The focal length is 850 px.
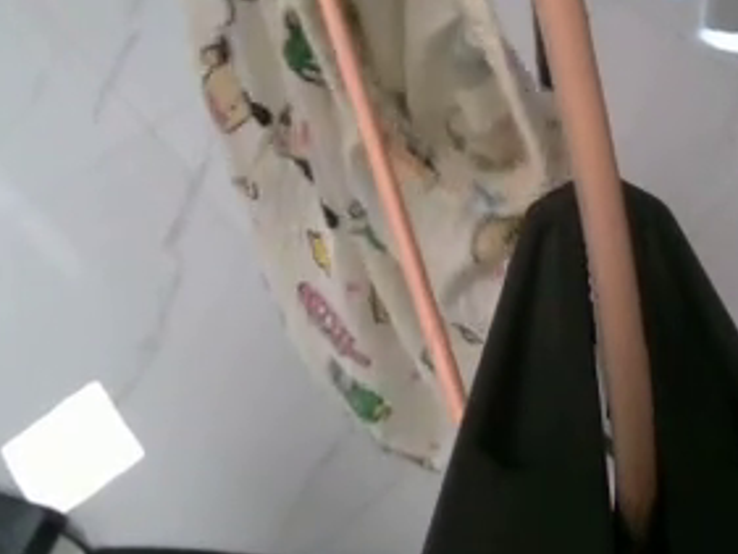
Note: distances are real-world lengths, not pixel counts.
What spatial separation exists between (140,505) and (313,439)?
23.4 cm

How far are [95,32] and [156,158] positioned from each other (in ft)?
1.19

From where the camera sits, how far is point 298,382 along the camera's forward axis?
4.094 ft

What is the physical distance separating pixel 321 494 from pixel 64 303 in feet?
1.70

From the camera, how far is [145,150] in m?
1.52

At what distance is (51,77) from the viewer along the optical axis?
166.3 cm

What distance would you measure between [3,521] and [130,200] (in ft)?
1.73

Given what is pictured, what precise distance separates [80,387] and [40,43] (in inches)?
29.90

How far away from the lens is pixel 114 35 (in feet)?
5.54

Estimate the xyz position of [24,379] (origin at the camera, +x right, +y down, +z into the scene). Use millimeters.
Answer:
(-482, 144, 1327)

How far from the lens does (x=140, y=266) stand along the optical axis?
140.3cm

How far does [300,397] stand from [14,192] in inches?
25.60

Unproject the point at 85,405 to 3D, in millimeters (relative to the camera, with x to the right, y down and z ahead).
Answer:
(-388, 178, 1288)

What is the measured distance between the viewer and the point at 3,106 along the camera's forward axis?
1.64 meters

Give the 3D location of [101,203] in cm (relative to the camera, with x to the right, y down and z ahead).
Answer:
(-42.9, -12.3, 148.1)

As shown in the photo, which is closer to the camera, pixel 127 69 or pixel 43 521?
pixel 43 521

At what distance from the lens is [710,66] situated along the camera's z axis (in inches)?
54.48

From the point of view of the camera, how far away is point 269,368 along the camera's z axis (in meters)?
1.26

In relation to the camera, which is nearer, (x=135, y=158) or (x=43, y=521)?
(x=43, y=521)

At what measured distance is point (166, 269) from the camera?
54.79 inches
